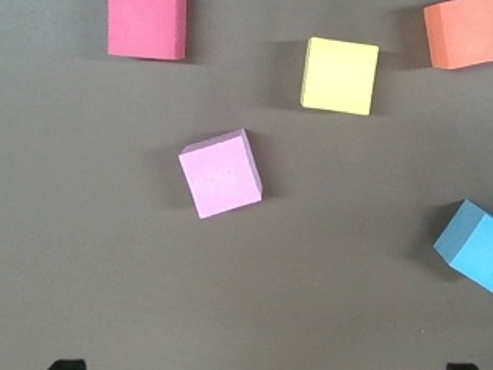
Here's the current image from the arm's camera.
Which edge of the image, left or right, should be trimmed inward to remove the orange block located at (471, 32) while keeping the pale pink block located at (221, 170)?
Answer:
Right.
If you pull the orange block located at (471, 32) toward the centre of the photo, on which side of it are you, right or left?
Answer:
Left.
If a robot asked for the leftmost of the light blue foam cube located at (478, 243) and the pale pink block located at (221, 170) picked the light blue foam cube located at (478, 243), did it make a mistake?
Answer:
Yes.
